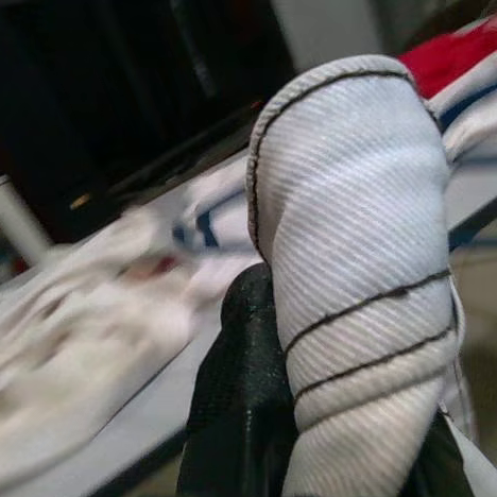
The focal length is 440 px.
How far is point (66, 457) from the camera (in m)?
0.262
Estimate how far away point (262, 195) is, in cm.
6.3
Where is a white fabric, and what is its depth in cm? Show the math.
Position in the image: (347, 167)
Endpoints: (274, 287), (448, 277)
Apparent span = √((448 − 274)² + (287 − 277)²) = 174 px
Physical span ≈ 2.3 cm
Depth = focal length × physical span / apparent span = 440 × 2.3 / 174 = 5.8 cm
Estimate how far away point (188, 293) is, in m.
0.378
